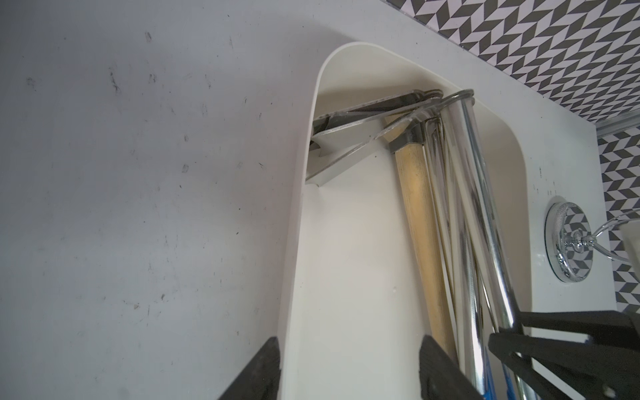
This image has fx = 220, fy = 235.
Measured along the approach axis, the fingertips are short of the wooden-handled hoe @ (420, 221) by 160 millimetres.
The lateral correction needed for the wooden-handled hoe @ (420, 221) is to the right.
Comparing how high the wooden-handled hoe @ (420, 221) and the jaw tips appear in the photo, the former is higher.
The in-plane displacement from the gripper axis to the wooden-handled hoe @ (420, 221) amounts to 104 millimetres to the right and 42 millimetres down.
